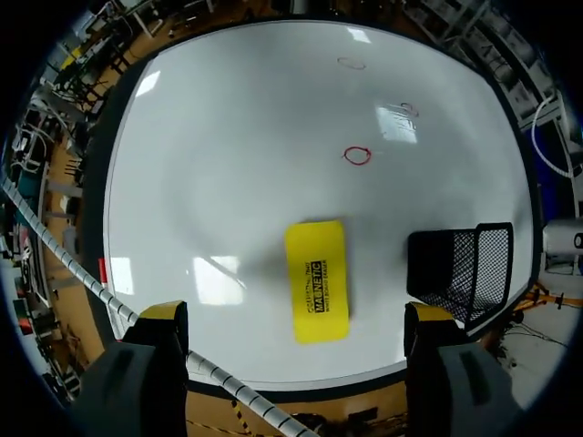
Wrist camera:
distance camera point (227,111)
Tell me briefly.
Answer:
Looking through the camera, point (227,111) is about 7.5 in away.
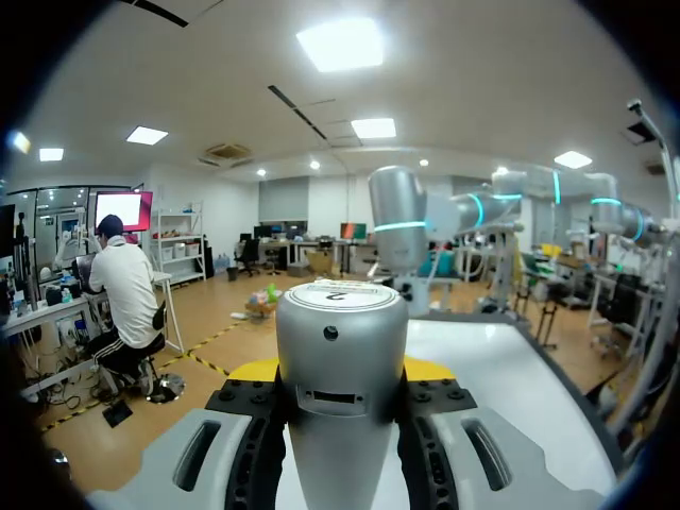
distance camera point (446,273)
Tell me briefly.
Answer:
Looking through the camera, point (446,273) is about 63.1 in away.
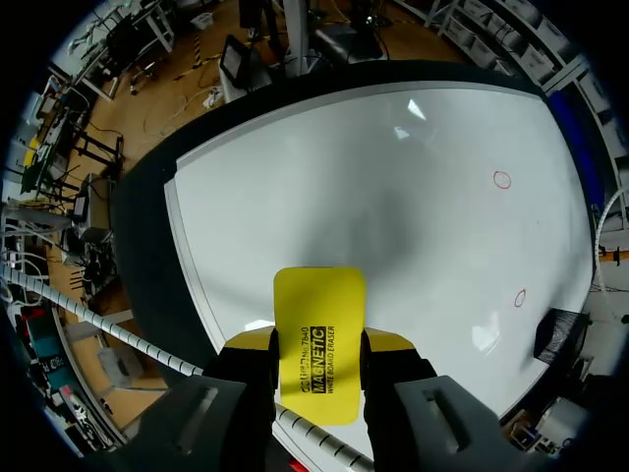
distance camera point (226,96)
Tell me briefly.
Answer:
Looking through the camera, point (226,96) is about 26.6 in away.
